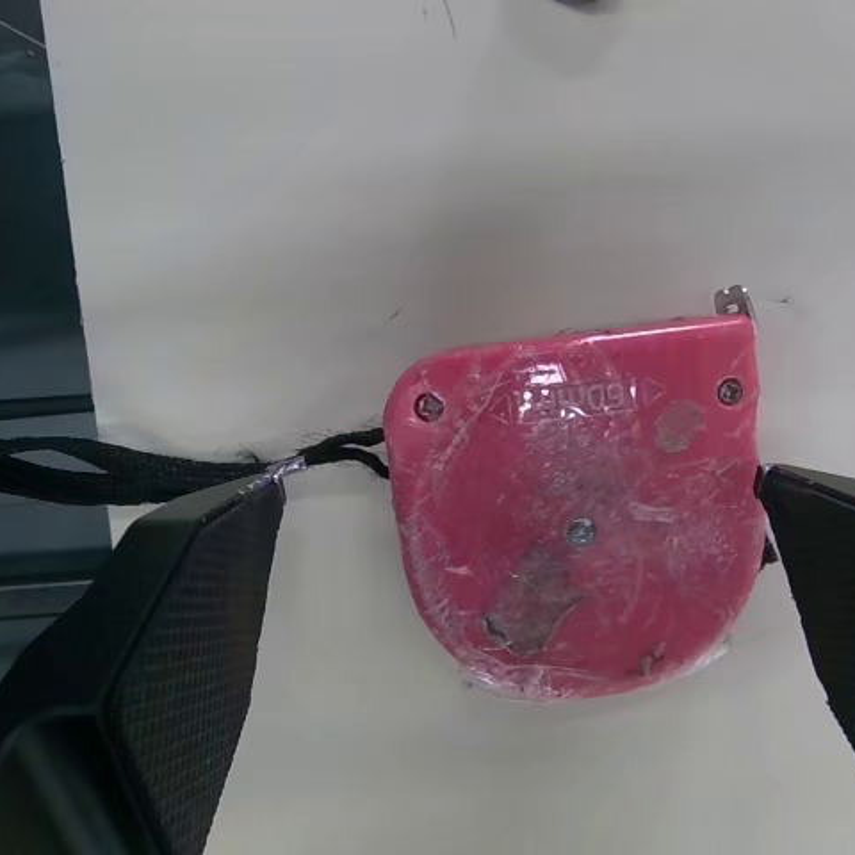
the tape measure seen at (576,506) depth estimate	9.7 cm
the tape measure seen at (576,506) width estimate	5.3 cm
